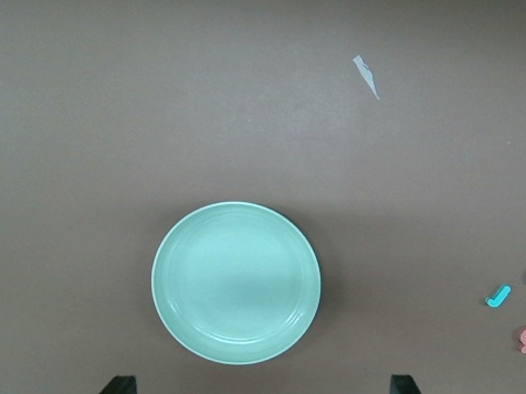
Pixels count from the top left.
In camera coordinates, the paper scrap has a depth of 48.3 centimetres.
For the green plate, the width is 19.6 centimetres.
